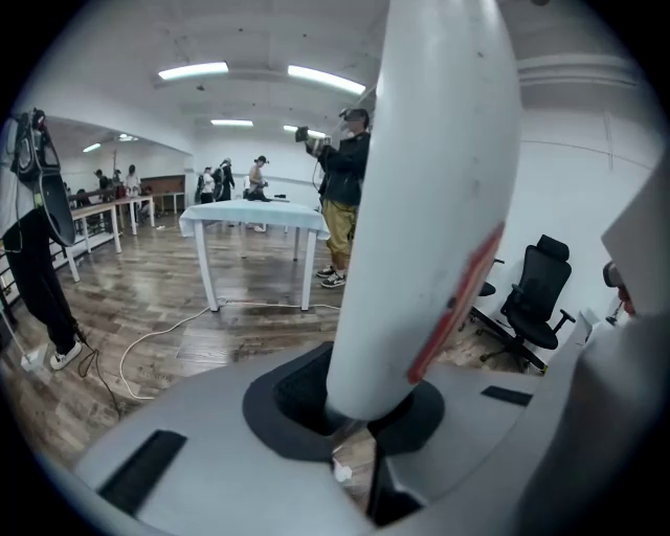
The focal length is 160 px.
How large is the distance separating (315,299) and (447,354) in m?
1.20

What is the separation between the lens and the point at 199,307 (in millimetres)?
991

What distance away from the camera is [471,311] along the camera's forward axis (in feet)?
5.01

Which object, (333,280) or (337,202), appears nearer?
(337,202)

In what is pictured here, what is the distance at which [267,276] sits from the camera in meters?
1.64

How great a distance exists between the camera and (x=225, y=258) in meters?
1.84

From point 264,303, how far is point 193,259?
1350 millimetres

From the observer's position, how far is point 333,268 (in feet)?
5.97

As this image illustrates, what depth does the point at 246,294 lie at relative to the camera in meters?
1.28

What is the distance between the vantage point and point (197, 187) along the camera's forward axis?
3.47 metres

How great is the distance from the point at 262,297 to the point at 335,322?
67.1cm

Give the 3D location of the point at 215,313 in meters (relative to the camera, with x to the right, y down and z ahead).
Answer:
(-0.915, 0.357, 0.989)

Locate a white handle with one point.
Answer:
(440, 188)

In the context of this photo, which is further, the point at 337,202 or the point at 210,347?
the point at 337,202

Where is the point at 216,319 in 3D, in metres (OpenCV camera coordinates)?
(-0.866, 0.386, 0.939)

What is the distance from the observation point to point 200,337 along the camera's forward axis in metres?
0.77

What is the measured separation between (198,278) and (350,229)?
5.301 feet
